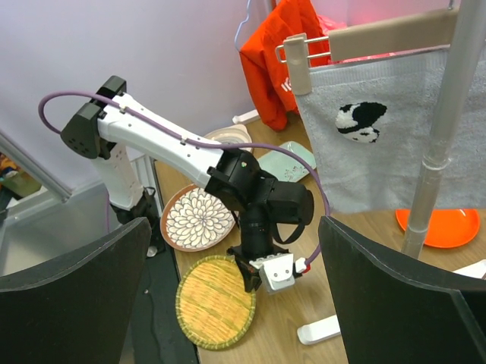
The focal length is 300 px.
Q: lateral delta fingertips to the white pipe rail at 440,129
Round it.
A: 18 cm right.
Q: What lateral offset separates the grey towel at 379,144 from the gripper's fingertips? Round it.
A: It's 16 cm right.
Q: Looking down the gripper's axis, how far ahead of the tips is the grey towel at 379,144? Round it.
A: About 17 cm, forward only.
Q: What's the approach-axis offset to the white pipe rail at 440,129 from the fingertips? Round it.
A: 12 cm.
